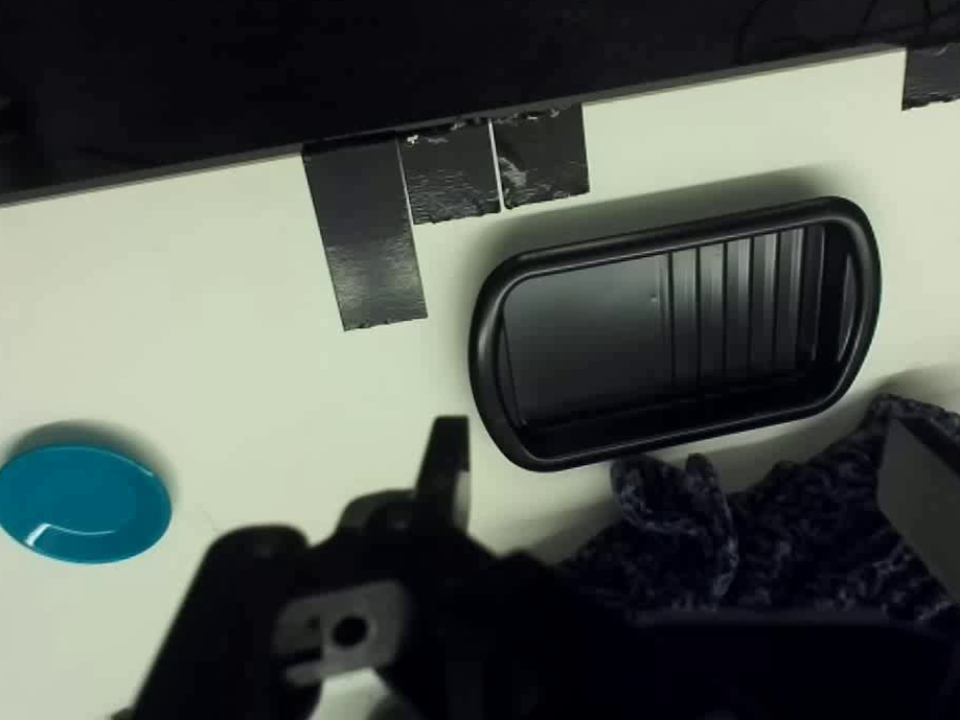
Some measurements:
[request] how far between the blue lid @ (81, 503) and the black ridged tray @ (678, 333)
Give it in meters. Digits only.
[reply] 0.385
